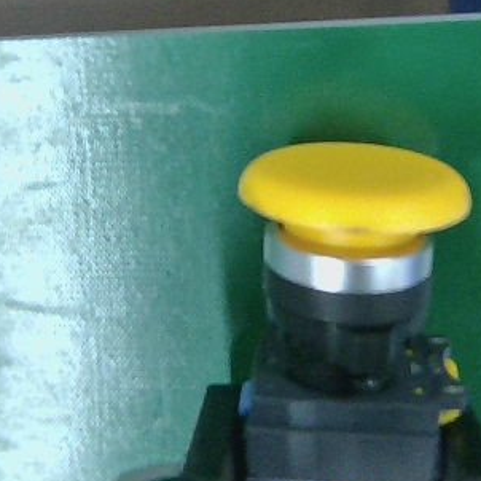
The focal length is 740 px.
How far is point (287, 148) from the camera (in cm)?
14.3
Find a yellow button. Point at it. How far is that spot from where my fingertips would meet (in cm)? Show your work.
Where the fingertips would meet: at (330, 427), depth ≈ 16.0 cm
Yellow button: at (344, 199), depth ≈ 12.3 cm
Ahead = object depth - fingertip depth = 12.3 - 16.0 = -3.7 cm
Right of the fingertips ≈ 0.0 cm
Down from the fingertips ≈ -5.1 cm
Total distance = sqrt(ahead^2 + right^2 + down^2) = sqrt((-3.7)^2 + 0.0^2 + (-5.1)^2) = 6.3 cm
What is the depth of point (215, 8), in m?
0.217
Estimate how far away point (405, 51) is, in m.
0.146
